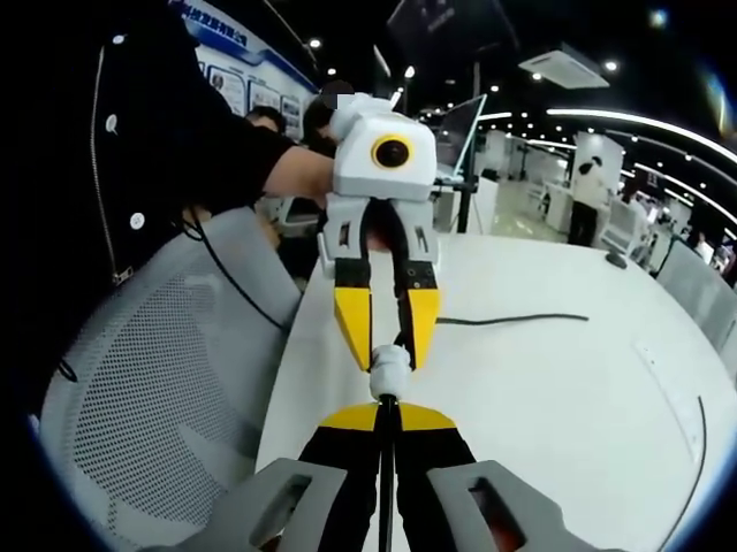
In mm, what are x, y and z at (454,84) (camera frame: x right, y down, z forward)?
(1509, -3961, 3399)

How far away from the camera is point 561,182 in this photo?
388.4 cm

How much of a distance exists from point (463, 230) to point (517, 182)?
5.10 meters

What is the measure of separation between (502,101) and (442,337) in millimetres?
5702

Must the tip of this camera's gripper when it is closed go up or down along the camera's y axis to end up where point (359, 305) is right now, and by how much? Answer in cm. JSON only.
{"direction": "up", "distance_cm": 4.9}

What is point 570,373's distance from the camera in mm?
228

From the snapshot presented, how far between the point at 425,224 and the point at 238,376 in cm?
23.5

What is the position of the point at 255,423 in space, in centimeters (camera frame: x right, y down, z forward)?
(-12.9, 14.6, 20.2)

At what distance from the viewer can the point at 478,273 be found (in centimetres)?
44.4

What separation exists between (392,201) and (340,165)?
0.05 m

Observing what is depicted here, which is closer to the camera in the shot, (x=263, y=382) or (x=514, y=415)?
(x=514, y=415)

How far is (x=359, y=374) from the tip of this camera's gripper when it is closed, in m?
0.13

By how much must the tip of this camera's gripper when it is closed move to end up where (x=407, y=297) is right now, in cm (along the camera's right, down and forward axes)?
(1.6, -5.4, 3.5)

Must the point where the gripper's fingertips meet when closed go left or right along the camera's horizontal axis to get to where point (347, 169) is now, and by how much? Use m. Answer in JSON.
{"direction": "left", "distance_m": 0.025}

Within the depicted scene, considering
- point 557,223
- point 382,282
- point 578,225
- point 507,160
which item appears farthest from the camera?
point 507,160

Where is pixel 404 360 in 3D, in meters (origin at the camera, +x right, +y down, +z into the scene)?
(0.016, 0.043, 0.135)

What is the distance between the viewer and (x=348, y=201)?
18.1 cm

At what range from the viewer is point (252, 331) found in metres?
0.26

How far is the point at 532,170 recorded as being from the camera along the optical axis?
4.27 meters

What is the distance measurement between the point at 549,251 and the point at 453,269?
376mm

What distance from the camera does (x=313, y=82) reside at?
300.6 cm

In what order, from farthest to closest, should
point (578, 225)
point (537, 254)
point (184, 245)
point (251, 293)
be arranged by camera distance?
1. point (578, 225)
2. point (537, 254)
3. point (251, 293)
4. point (184, 245)

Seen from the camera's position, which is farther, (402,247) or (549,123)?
(549,123)

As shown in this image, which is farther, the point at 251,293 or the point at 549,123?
the point at 549,123

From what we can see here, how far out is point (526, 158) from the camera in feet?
13.92

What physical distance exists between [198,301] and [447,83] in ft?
17.62

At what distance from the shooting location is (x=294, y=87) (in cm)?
257.4
